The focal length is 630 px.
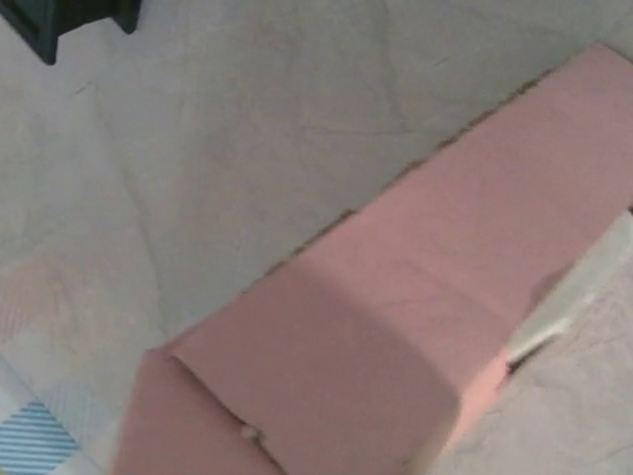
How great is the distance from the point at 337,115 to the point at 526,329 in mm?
129

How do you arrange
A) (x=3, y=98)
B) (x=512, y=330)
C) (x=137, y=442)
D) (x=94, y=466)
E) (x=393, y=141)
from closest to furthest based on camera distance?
1. (x=137, y=442)
2. (x=512, y=330)
3. (x=393, y=141)
4. (x=3, y=98)
5. (x=94, y=466)

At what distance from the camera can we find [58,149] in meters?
0.353

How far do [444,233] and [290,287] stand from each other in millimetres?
31

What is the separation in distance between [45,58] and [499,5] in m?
0.161

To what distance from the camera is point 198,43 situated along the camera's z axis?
23.9 centimetres

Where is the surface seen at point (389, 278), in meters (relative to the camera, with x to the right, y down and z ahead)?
(0.011, 0.006, 0.100)

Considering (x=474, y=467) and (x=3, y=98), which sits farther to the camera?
(x=3, y=98)

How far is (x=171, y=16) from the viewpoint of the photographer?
0.792 ft

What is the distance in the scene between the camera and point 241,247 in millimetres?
288

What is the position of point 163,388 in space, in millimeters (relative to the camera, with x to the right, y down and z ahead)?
(-20, 20, 80)

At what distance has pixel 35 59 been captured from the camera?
0.320 m

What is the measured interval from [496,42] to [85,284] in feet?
1.123

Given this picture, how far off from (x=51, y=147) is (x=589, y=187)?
31.4 centimetres

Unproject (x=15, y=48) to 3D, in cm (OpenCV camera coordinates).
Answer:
(-16.2, -10.2, 32.7)

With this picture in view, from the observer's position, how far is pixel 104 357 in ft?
1.581

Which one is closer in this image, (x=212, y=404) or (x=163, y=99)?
(x=212, y=404)

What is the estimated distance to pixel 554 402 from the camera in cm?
21.9

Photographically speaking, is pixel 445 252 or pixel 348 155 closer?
pixel 445 252

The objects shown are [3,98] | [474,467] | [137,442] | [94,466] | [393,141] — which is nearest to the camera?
[137,442]

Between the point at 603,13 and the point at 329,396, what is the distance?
119 mm

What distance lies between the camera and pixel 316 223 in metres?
0.248

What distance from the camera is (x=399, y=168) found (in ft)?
0.692
